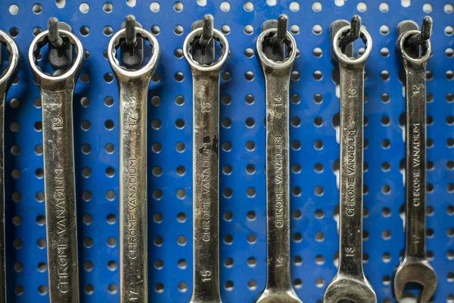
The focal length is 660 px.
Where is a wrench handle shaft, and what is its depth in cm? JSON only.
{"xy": [278, 180], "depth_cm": 35.5}
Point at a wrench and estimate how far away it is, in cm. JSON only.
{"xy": [60, 170], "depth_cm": 34.3}
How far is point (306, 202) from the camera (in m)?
0.372
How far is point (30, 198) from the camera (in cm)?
36.3
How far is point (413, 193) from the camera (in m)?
0.365
